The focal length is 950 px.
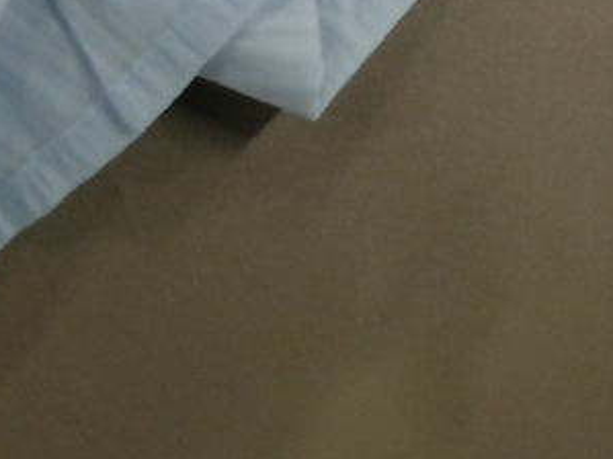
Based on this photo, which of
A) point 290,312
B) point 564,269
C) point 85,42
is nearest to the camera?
point 85,42

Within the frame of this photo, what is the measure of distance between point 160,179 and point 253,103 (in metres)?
0.03

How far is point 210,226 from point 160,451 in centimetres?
4.6

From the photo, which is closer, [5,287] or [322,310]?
[5,287]

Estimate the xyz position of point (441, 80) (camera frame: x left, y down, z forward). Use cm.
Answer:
(-2.9, -3.2, 20.5)

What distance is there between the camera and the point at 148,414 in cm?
18.7

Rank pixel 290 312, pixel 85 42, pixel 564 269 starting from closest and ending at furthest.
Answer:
pixel 85 42 → pixel 290 312 → pixel 564 269

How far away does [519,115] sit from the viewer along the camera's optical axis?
0.694ft

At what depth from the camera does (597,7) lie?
0.21 m

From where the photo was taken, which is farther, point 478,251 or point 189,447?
point 478,251

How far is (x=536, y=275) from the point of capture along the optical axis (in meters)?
0.21

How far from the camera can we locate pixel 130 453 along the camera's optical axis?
186 mm

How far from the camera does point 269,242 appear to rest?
19.4 cm

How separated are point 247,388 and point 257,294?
0.063 feet

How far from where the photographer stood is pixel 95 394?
183mm

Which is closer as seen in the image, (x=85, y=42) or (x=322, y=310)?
(x=85, y=42)

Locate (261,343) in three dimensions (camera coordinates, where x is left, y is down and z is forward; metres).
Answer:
(0.009, 0.023, 0.194)

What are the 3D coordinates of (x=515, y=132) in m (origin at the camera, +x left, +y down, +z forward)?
(-0.047, -0.022, 0.211)

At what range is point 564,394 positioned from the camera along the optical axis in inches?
8.67

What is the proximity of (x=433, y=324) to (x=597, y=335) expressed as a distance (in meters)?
0.04

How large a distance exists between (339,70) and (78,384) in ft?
0.26

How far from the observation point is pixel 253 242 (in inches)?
7.59

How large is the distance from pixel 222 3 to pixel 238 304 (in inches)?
2.35
